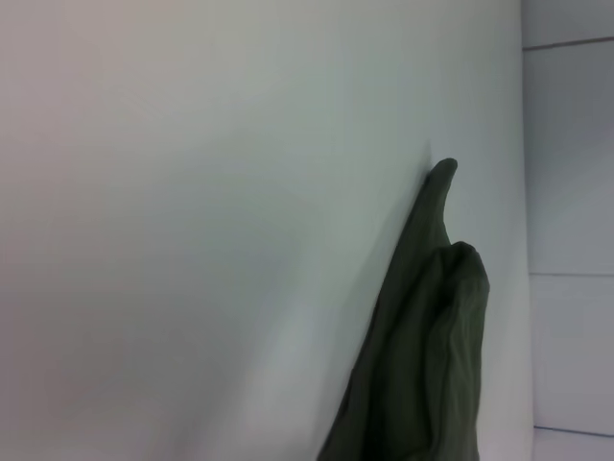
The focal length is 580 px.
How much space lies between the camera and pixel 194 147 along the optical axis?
12.7cm

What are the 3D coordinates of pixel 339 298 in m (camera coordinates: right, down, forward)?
(0.014, 0.023, 0.208)

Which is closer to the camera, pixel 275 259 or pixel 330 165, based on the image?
pixel 275 259

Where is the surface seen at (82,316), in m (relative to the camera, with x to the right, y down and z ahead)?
(-0.036, 0.014, 0.098)

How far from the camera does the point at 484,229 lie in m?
0.54

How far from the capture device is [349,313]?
0.718ft

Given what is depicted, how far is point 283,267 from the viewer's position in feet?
0.55

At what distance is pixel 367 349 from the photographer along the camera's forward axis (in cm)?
23.0

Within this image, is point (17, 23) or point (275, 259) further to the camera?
point (275, 259)

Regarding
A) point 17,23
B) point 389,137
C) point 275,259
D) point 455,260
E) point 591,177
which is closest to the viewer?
point 17,23

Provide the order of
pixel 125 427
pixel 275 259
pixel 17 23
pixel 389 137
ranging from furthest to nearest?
1. pixel 389 137
2. pixel 275 259
3. pixel 125 427
4. pixel 17 23

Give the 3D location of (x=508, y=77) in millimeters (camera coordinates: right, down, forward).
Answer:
(254, -191, 718)

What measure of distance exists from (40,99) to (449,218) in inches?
13.02

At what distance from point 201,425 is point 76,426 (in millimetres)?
38

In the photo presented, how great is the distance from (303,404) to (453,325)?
0.279ft

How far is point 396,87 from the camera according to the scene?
0.909 ft

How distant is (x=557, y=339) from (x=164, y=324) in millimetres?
1103

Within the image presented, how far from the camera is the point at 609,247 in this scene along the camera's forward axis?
0.96 metres

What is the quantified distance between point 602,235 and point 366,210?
84.8 cm

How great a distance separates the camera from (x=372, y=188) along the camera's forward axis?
24.4cm

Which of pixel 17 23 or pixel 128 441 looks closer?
pixel 17 23

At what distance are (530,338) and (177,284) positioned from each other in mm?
1057

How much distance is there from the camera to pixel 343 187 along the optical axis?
213 mm
